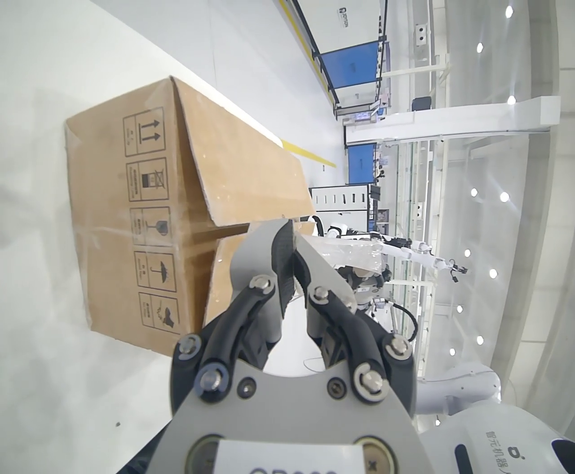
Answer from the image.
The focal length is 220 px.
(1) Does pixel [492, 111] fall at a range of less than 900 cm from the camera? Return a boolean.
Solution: true
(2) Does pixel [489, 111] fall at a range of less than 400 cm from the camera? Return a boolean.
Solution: false
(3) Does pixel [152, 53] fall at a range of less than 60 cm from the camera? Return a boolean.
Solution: true
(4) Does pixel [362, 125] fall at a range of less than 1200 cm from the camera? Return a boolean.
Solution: true
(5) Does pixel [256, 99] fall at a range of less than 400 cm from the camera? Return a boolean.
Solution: true
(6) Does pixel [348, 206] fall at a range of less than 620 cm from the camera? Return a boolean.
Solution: true
